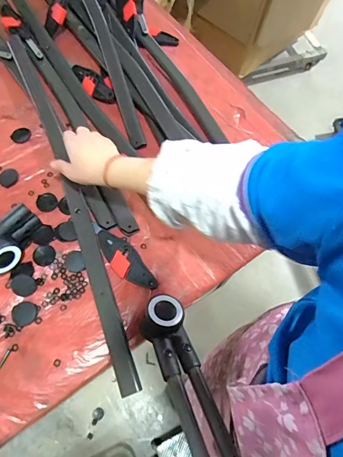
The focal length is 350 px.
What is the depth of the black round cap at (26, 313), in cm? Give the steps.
Edge pixels: (11, 314), (37, 314)
Actual span ≈ 3.9 cm
Apparent span = 37 - 11 = 26 px
Distance = focal length * actual span / apparent span = 350 * 3.9 / 26 = 52.5 cm
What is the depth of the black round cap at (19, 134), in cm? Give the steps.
Edge pixels: (10, 135), (31, 135)
Actual span ≈ 3.9 cm
Apparent span = 31 - 10 = 21 px
Distance = focal length * actual span / apparent span = 350 * 3.9 / 21 = 65.0 cm
